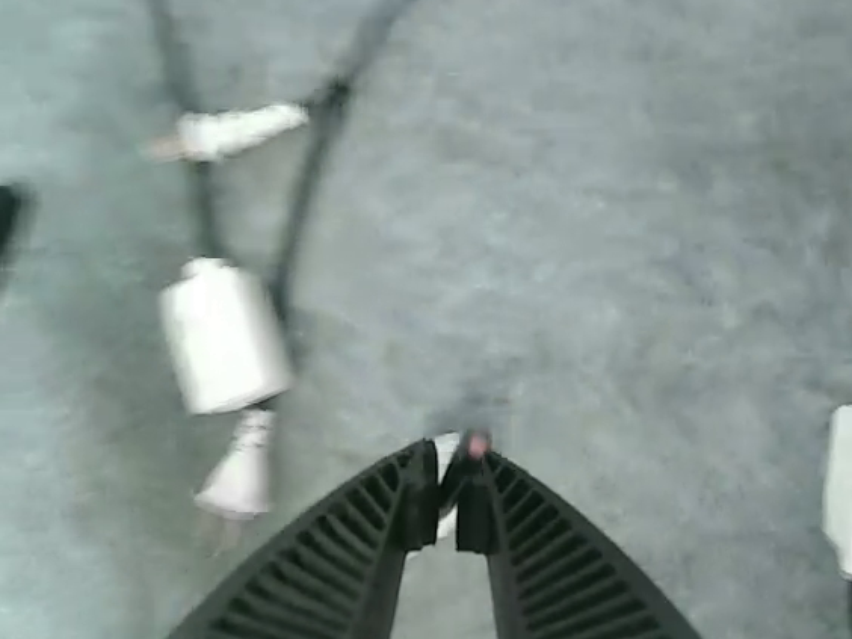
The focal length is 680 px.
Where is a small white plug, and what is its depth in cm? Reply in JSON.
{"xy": [206, 136], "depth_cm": 24.8}
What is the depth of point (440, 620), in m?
0.269
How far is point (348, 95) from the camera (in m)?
0.261
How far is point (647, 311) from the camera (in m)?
0.253
